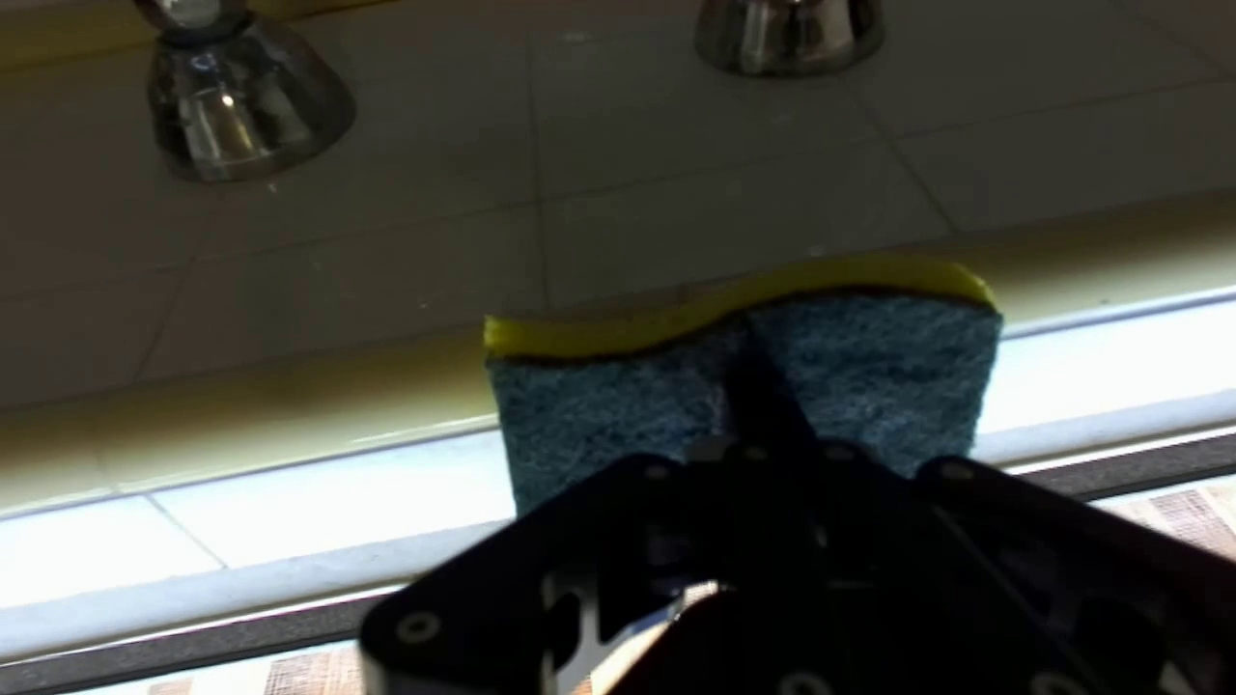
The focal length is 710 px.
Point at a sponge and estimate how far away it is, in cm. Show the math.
Location: (598, 415)
Opposite edges: (497, 406), (997, 352)
Apparent span = sqrt((997 - 497)**2 + (406 - 352)**2) = 503 px
Real span ~ 11.3 cm
Distance from the camera = focal length * real span / apparent span = 710 * 11.3 / 503 = 16.0 cm
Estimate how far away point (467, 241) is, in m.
0.207
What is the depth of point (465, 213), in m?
0.217
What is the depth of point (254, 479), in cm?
18.5
